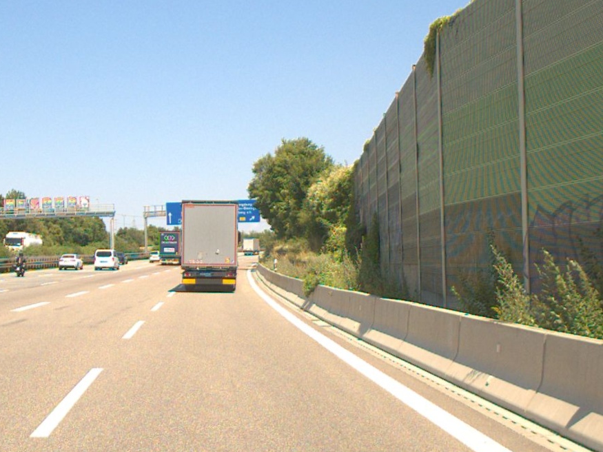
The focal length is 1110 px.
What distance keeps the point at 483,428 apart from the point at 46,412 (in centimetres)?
426

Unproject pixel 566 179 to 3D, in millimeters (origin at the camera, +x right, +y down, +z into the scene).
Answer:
(3367, -565, 14529)

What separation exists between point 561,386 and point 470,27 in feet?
28.3

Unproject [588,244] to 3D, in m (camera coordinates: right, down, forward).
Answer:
(3.24, 0.21, 12.89)

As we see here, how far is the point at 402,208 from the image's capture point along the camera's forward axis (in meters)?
27.7

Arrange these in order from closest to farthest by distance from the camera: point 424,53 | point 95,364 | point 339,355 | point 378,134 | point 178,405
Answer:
1. point 178,405
2. point 95,364
3. point 339,355
4. point 424,53
5. point 378,134

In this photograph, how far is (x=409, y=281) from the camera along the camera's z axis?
2455 cm

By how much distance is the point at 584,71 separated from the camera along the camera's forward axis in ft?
45.5

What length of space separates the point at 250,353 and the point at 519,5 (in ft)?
21.9

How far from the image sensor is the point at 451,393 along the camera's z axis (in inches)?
516

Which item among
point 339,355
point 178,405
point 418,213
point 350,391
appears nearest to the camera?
point 178,405

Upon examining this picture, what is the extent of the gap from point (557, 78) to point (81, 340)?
10.3m

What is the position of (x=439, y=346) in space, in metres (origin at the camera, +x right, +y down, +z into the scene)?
(1.95, 1.62, 15.92)

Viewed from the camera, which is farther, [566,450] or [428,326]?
[428,326]

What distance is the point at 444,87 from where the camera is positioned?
19.6 m

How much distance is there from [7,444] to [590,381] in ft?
16.8

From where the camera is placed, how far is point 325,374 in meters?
15.0

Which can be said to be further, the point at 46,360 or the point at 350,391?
the point at 46,360

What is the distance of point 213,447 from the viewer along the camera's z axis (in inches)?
355

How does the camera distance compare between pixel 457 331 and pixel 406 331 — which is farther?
pixel 406 331

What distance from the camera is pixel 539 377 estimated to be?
11.4 metres

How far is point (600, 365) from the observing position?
9.75m

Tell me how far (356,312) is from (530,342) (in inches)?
496
